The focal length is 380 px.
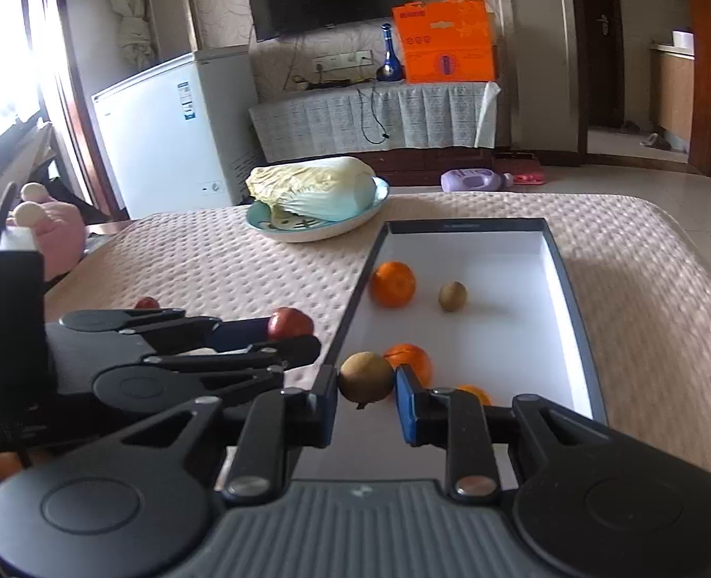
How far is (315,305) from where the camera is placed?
379mm

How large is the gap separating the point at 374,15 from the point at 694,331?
80.17 inches

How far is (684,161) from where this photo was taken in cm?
176.4

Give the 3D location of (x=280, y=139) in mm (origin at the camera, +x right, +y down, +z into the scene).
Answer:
(-384, -763, 1860)

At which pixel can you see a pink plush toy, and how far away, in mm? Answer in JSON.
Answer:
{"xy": [60, 219], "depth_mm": 522}

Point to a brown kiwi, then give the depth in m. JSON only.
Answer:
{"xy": [365, 376], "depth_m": 0.138}

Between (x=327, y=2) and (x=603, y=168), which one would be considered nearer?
(x=327, y=2)

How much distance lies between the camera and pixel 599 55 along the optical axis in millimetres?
2240

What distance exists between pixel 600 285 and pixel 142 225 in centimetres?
75.8

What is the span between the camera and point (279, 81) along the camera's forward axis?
6.729 ft

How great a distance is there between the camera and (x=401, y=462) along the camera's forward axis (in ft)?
0.730

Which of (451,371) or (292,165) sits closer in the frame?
(451,371)

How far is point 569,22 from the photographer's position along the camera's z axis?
1.399 metres

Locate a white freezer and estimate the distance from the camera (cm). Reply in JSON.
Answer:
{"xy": [168, 131], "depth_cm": 171.3}

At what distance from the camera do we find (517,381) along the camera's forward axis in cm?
25.7

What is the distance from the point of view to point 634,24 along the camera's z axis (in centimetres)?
195.2

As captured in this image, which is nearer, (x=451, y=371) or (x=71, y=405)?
(x=71, y=405)

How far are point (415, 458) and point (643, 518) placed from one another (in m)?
0.197

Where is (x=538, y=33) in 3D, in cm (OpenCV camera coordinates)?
(92.8, -129.9, 149.7)

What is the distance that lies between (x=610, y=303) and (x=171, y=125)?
6.587 ft
